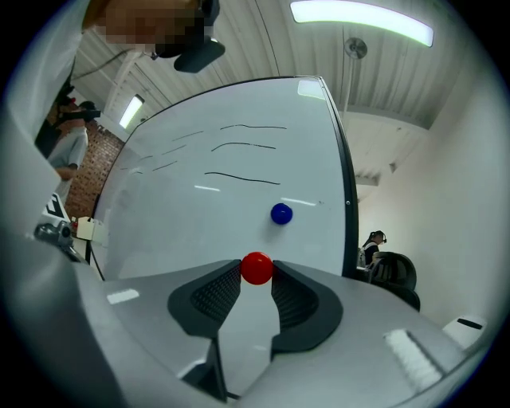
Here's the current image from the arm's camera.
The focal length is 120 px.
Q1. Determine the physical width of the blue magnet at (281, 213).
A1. 28 mm.

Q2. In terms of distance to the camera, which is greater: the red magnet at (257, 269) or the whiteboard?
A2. The whiteboard.

